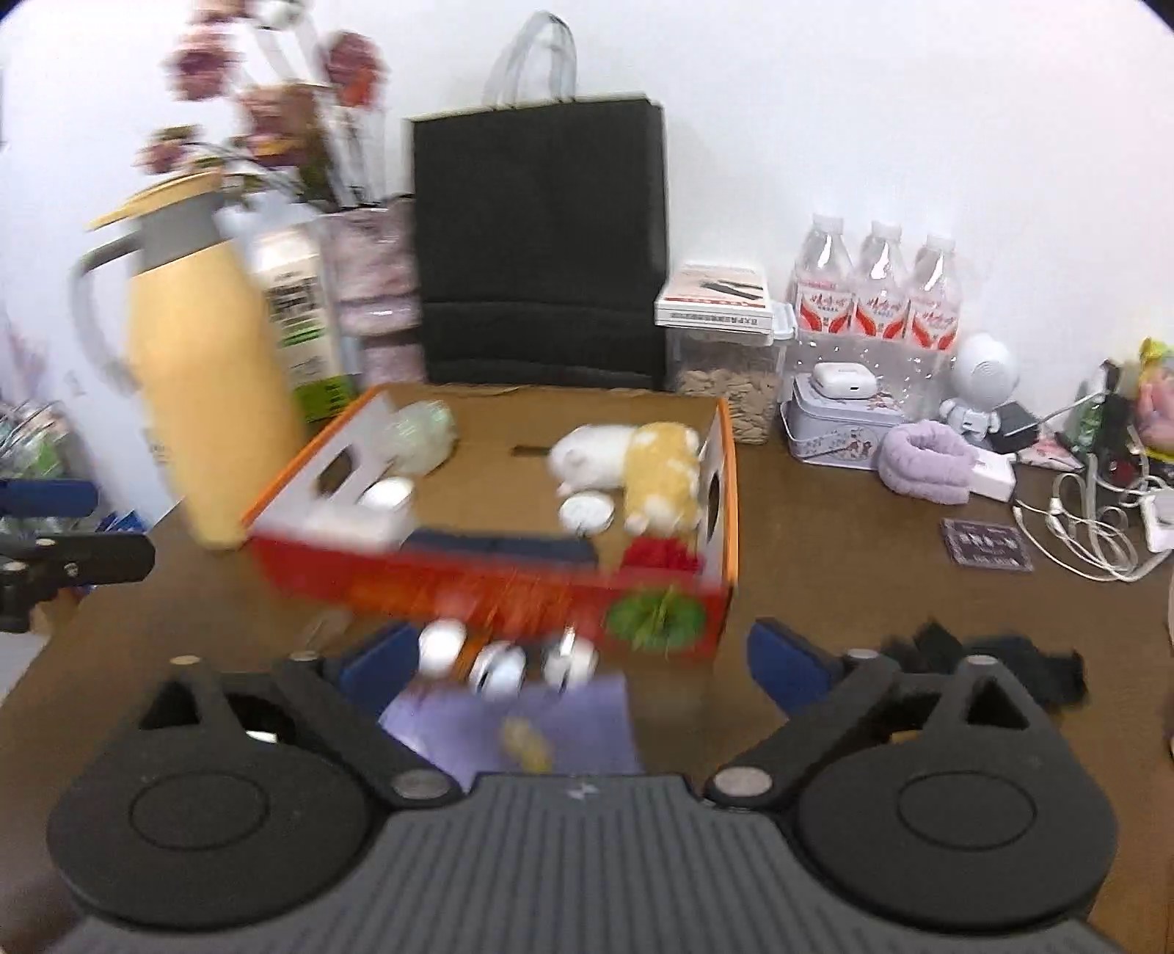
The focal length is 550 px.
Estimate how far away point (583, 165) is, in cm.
40.6
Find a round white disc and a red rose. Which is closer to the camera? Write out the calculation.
Round white disc: pixel (585, 511), depth ≈ 41.6 cm
Red rose: pixel (661, 555), depth ≈ 34.1 cm
Comparison: 34.1 < 41.6
Closer to the camera: red rose
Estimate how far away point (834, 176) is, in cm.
43.4
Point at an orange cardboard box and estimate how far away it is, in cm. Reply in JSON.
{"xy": [723, 470], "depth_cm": 36.3}
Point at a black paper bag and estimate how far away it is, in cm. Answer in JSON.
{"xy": [540, 235], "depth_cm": 45.5}
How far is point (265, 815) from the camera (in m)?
0.04
